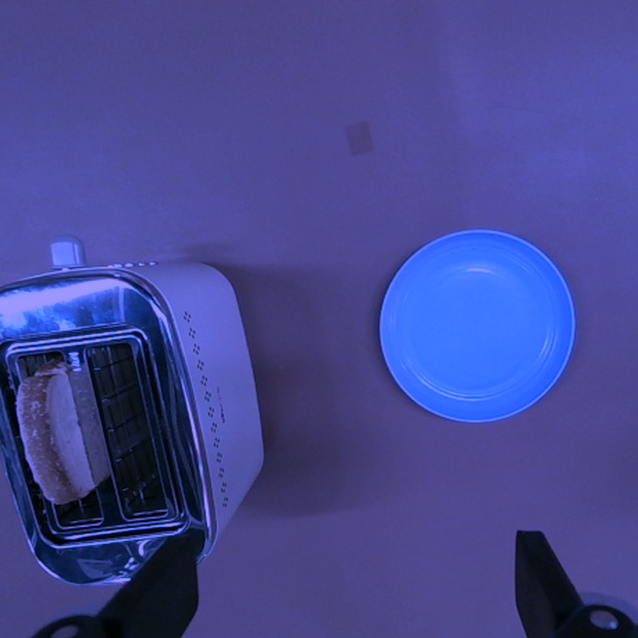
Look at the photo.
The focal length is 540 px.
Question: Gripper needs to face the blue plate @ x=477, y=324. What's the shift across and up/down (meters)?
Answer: 0.097 meters right and 0.042 meters up.

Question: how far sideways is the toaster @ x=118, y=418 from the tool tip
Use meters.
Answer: 0.213 meters left or so.

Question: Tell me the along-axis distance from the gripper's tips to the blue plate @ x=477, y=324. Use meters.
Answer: Approx. 0.407 meters.

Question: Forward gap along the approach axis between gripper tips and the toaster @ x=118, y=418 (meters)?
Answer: 0.269 meters ahead.

